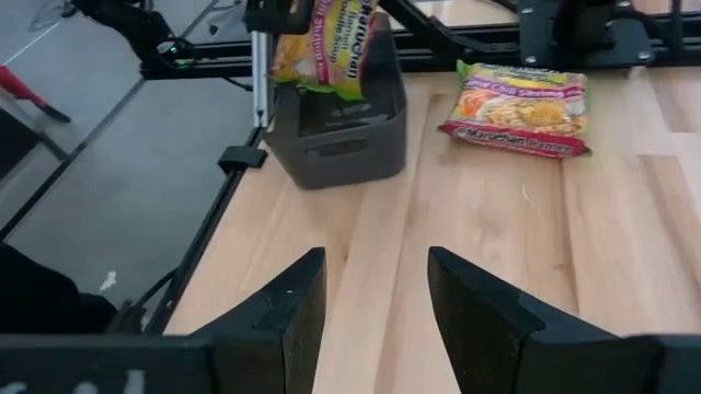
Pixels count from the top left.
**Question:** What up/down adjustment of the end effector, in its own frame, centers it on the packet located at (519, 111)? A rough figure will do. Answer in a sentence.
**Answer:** In the gripper frame, the vertical correction needed to align with the packet located at (519, 111) is 17 mm up.

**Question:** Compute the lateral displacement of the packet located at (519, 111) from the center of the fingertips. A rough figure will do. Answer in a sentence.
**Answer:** The lateral offset of the packet located at (519, 111) from the gripper fingertips is 157 mm to the right.

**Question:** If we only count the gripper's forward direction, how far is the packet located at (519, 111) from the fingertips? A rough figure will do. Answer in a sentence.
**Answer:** In the pointing direction, the distance still to close between the jaws and the packet located at (519, 111) is 258 mm.

